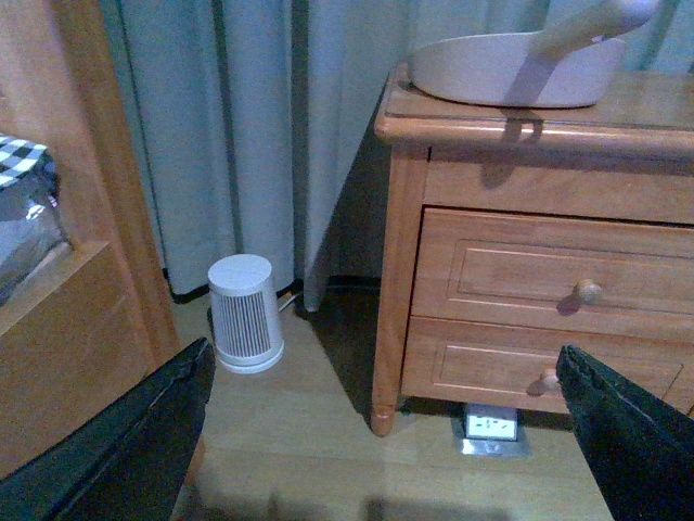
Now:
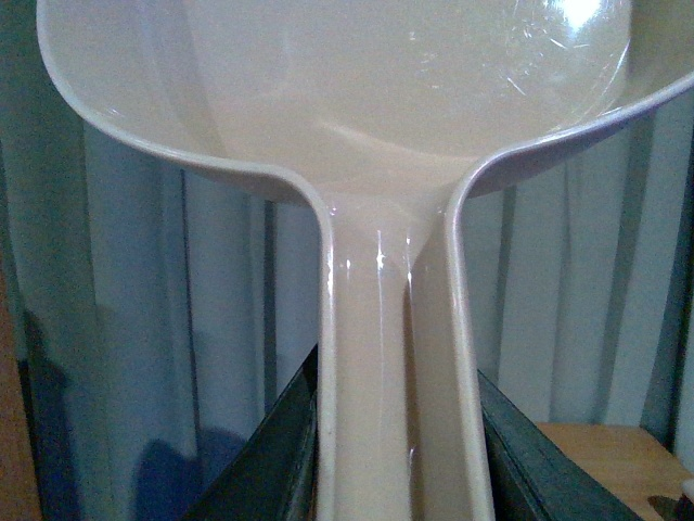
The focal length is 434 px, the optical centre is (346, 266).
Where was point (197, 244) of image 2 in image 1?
out of view
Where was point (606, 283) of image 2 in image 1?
out of view
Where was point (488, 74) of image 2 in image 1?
out of view
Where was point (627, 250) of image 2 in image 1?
out of view
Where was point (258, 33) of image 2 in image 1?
out of view
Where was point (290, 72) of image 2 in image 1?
out of view
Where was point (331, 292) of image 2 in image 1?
moved
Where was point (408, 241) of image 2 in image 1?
out of view
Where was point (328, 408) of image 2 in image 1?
moved
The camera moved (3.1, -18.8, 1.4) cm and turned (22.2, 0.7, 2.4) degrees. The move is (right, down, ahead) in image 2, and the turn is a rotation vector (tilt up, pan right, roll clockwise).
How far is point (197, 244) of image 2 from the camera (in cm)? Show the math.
Same point in image 1: out of view, so can't triangulate
Depth by eye ≈ 65.8 cm
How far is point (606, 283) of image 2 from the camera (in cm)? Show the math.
Same point in image 1: out of view, so can't triangulate
Depth by eye ≈ 68.3 cm
